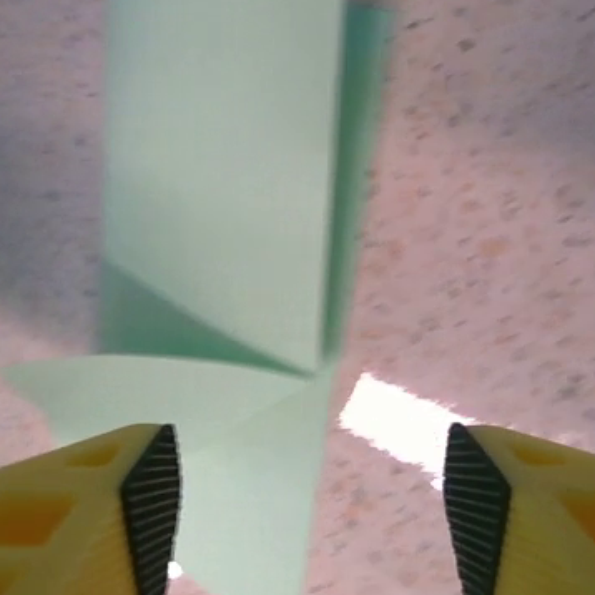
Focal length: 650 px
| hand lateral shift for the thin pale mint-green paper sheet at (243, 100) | Left by 0.019 metres. |
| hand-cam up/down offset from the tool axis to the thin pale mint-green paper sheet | Up by 0.020 metres. |
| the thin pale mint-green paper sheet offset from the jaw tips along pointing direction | 0.108 metres. |
